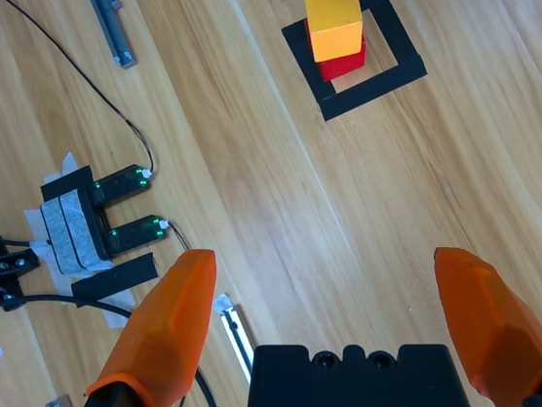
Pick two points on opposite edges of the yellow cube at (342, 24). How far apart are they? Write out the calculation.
Physical size ~ 3.9 cm
Endpoints: (309, 30), (362, 22)
Size in pixels = sqrt((362 - 309)**2 + (30 - 22)**2) = 54 px
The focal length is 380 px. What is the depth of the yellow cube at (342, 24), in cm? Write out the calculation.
Depth = focal length * physical size / size in pixels = 380 * 3.9 / 54 = 27.4 cm
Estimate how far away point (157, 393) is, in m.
0.09
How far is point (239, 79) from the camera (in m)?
0.36
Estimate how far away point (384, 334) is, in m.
0.34
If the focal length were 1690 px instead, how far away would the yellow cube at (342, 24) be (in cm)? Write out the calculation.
Depth = focal length * physical size / size in pixels = 1690 * 3.9 / 54 = 122.1 cm
